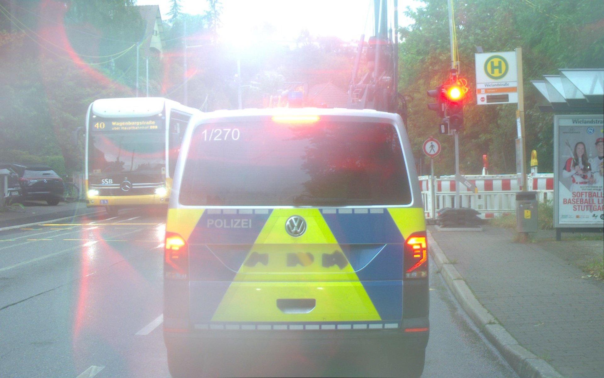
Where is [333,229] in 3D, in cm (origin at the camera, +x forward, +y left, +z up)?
(701, -22, -29)

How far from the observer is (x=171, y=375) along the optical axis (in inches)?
298

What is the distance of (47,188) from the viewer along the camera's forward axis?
3610cm

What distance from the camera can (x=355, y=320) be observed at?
698 cm

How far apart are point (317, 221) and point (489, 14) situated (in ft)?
87.7

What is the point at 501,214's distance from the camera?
78.3 feet

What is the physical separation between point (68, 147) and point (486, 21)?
693 inches

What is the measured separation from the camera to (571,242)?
19.0 m

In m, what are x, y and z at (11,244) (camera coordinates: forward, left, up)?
(19.96, 5.34, -1.09)

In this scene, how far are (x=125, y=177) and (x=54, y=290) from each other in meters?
17.7

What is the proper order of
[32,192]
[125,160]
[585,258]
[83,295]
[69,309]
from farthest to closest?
[32,192]
[125,160]
[585,258]
[83,295]
[69,309]

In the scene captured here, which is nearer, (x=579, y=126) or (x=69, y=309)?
(x=69, y=309)

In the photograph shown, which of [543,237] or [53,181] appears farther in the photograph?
[53,181]

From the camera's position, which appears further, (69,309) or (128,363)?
(69,309)

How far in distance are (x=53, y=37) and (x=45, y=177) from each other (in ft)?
51.3

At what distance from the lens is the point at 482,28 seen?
33948 millimetres

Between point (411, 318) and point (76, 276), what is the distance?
8643 mm

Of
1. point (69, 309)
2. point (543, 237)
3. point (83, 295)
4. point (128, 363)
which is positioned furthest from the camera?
point (543, 237)

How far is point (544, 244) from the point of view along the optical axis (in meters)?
18.4

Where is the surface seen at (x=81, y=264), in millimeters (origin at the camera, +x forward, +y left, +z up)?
(16500, 3336, -1206)

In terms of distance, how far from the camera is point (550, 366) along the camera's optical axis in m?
7.82

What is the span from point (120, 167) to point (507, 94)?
15.8 metres

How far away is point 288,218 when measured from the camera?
275 inches
